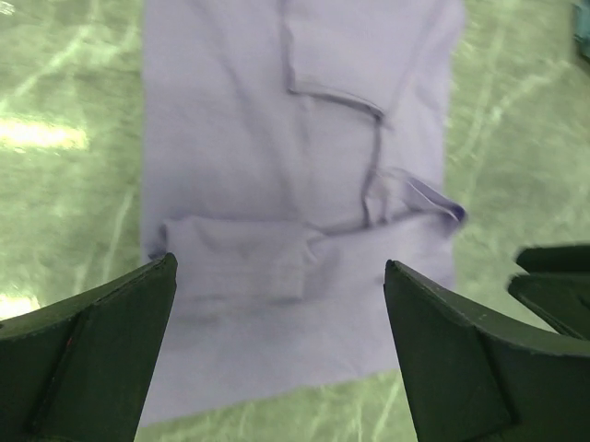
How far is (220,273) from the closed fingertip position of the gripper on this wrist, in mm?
115

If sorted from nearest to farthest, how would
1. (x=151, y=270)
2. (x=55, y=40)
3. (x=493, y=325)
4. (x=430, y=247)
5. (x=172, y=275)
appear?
1. (x=493, y=325)
2. (x=151, y=270)
3. (x=172, y=275)
4. (x=55, y=40)
5. (x=430, y=247)

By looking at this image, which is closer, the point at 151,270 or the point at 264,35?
the point at 151,270

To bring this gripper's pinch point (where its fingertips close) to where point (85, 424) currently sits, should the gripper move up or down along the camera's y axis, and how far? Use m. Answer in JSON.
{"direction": "down", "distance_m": 0.031}

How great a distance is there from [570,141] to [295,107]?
15.62 inches

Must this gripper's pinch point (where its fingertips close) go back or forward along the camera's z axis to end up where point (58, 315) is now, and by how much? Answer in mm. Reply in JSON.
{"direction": "back", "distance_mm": 65}

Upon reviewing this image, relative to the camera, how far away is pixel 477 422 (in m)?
0.075

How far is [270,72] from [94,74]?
0.363 ft

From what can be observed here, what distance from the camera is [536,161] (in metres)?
0.423

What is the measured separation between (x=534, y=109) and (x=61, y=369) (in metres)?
0.490

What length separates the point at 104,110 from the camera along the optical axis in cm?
20.7

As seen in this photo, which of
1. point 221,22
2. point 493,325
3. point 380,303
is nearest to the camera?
point 493,325

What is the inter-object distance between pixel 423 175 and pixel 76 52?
0.928 feet

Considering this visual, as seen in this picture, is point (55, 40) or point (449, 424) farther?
point (55, 40)

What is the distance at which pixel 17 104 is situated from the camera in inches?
7.40

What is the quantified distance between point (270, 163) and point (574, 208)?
0.451m

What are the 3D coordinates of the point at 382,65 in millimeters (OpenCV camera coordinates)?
(73, -131, 297)

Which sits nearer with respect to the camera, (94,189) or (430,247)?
(94,189)

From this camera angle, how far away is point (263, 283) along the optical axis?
271 mm

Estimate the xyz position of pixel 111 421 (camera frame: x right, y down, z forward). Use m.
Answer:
(-0.050, 0.054, 0.098)

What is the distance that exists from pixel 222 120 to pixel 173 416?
0.683 feet

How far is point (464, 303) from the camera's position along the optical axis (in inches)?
3.80

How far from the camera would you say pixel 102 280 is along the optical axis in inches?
8.60

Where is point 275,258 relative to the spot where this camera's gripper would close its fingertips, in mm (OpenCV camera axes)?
(-8, 9, 123)

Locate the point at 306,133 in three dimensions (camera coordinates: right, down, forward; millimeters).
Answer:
(10, -68, 272)

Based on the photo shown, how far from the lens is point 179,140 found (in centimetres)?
22.9

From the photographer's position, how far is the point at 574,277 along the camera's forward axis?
19.8cm
